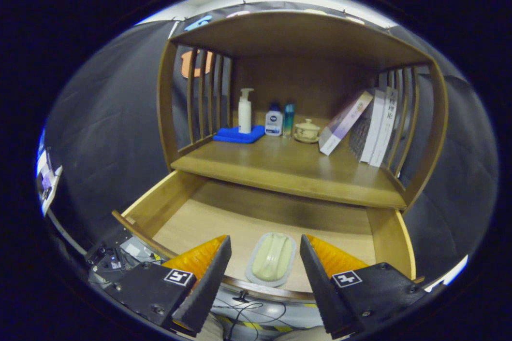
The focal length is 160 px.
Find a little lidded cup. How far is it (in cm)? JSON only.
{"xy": [306, 130], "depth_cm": 44.3}
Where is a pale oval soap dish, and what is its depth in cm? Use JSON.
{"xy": [271, 258], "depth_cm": 21.4}
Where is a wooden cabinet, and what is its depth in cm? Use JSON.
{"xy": [302, 111], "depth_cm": 48.1}
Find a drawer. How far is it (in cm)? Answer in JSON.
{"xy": [256, 217], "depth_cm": 33.5}
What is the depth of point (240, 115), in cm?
46.1
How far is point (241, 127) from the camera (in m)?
0.48
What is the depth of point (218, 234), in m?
0.28
